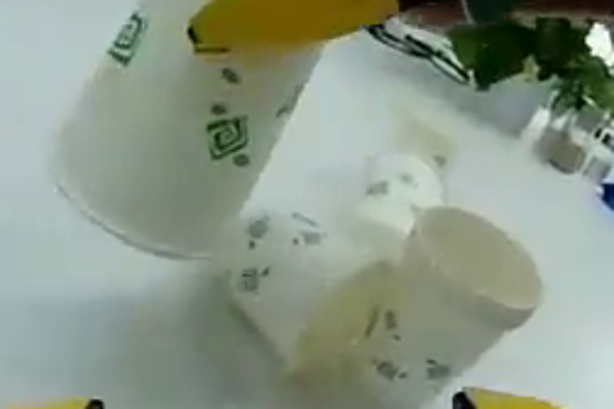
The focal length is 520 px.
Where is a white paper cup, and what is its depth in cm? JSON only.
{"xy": [167, 143], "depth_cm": 14.3}
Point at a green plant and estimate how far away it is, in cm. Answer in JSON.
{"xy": [541, 50], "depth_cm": 74.4}
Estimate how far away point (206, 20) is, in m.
0.123
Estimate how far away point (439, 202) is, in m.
0.362
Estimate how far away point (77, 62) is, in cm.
46.8
